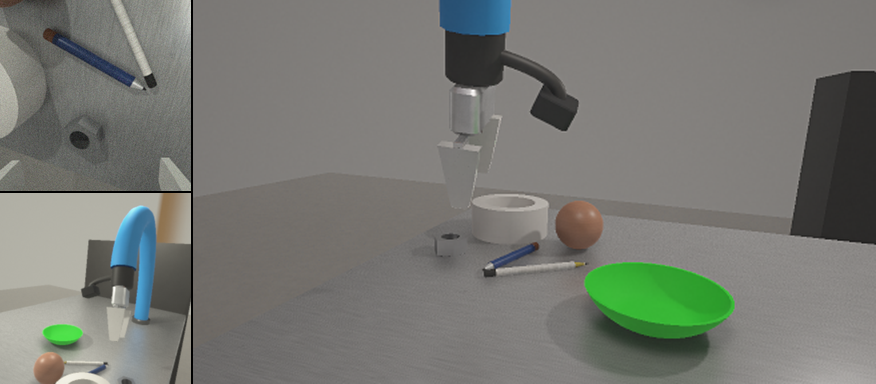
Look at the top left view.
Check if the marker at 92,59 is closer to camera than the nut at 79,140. yes
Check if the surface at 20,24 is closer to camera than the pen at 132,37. no
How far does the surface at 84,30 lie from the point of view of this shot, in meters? 0.184
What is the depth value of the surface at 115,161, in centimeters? 23.5
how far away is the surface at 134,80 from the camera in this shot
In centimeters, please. 17.8
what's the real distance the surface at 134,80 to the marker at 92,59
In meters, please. 0.044
